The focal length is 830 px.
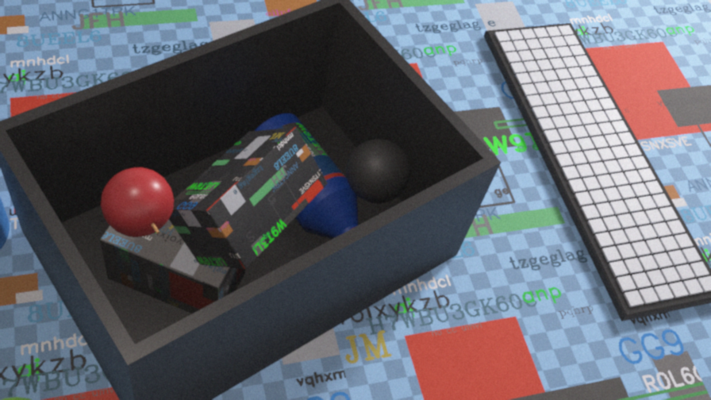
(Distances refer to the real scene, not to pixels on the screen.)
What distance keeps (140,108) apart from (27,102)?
223mm

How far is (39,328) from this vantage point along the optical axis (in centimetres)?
79.4

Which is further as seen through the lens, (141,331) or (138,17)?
(138,17)

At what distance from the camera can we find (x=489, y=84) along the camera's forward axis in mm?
1068

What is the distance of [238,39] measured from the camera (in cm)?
81.4

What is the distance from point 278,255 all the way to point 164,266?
0.479 ft

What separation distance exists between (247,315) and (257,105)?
0.312 metres

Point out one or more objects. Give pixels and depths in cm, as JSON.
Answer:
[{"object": "box", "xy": [247, 198], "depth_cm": 71.9}, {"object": "keyboard", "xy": [601, 172], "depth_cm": 98.8}]

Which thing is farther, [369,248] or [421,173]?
[421,173]

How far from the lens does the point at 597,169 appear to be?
3.247 feet

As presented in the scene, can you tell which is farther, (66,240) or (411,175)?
(411,175)

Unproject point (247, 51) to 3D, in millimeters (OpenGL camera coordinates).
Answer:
(-109, 150, -835)

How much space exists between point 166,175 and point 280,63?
7.00 inches

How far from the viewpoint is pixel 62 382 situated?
2.516ft

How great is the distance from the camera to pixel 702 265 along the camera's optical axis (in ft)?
3.054

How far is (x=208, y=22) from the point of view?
1.058 m

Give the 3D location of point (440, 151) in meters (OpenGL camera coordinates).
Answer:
(0.086, 0.049, -0.827)

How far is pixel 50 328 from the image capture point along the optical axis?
79.5cm
